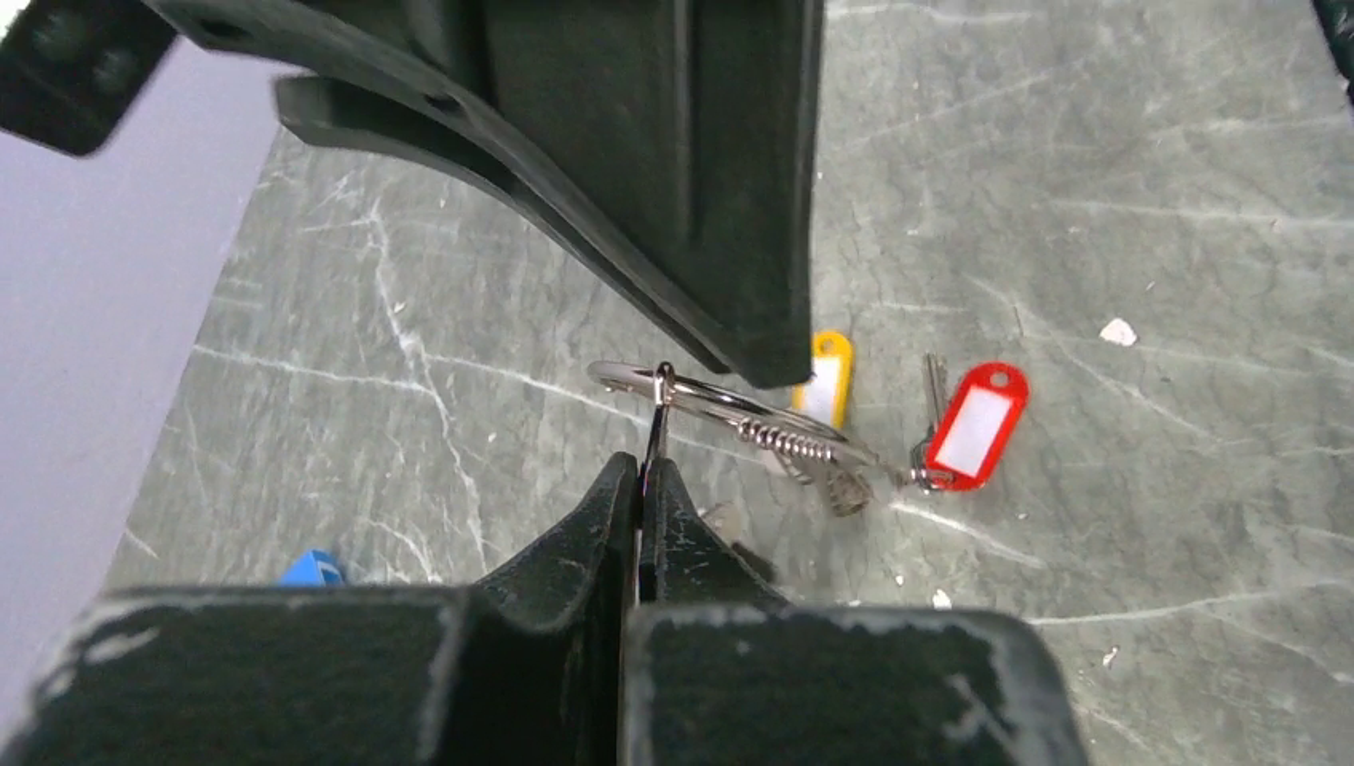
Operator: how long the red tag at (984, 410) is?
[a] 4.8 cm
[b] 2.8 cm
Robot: [a]
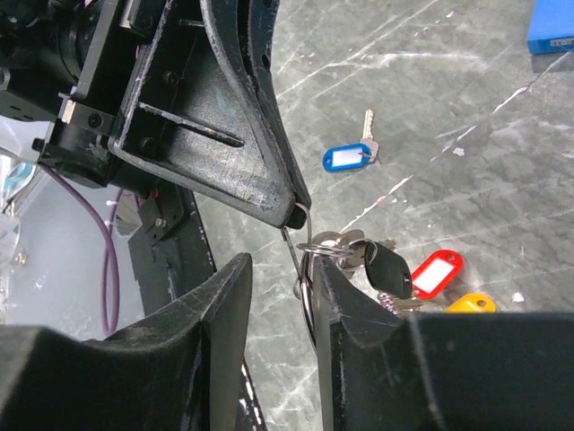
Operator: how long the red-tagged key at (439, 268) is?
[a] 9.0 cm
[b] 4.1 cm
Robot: [b]
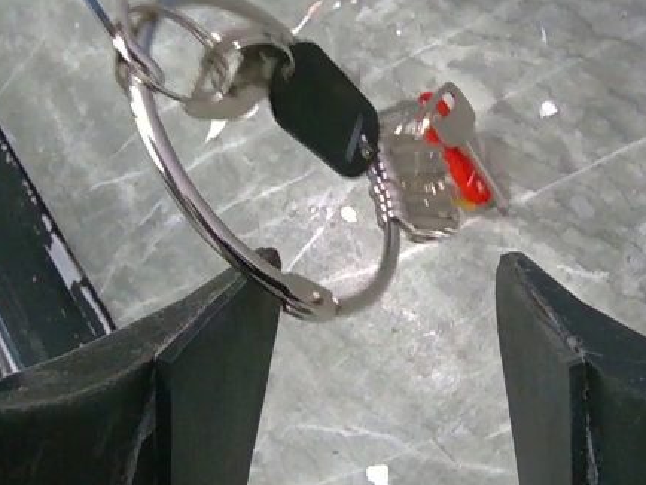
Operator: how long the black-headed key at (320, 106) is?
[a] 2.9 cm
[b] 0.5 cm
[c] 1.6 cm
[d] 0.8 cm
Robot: [a]
